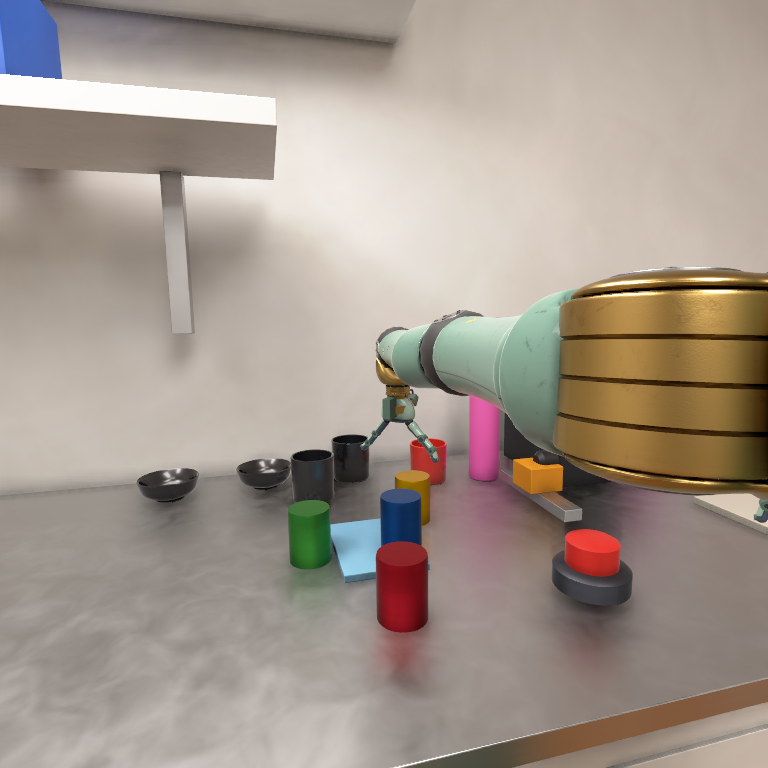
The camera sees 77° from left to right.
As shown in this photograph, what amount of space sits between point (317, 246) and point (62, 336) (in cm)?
60.0

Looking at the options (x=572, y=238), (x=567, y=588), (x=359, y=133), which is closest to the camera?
(x=567, y=588)

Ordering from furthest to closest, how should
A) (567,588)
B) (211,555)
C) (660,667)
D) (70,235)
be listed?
(70,235), (211,555), (567,588), (660,667)

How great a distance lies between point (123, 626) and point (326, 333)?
75.2 cm

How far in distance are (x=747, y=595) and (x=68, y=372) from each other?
129.9 centimetres

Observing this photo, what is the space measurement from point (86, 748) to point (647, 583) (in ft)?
2.25

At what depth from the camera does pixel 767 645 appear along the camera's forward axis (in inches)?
21.65

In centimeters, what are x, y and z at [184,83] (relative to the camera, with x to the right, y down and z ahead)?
(-43.5, -65.5, 104.8)

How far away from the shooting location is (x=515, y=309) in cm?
130.5

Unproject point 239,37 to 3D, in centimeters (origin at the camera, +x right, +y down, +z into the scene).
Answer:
(-31.9, -76.5, 106.2)

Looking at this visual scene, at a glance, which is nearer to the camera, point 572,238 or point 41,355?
point 41,355

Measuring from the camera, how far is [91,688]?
0.50 metres

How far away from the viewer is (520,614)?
2.014 feet

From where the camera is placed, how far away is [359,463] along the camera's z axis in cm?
110.8

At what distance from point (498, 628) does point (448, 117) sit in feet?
3.73

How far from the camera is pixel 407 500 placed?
0.74 metres

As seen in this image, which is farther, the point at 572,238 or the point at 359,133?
the point at 572,238

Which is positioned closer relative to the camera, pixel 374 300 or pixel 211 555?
pixel 211 555

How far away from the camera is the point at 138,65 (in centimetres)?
102.3

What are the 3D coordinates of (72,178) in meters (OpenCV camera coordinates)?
(-0.661, -0.436, 1.022)

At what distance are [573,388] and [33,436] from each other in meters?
1.22

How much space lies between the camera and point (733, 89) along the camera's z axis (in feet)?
4.52

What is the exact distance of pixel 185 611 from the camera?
2.072ft
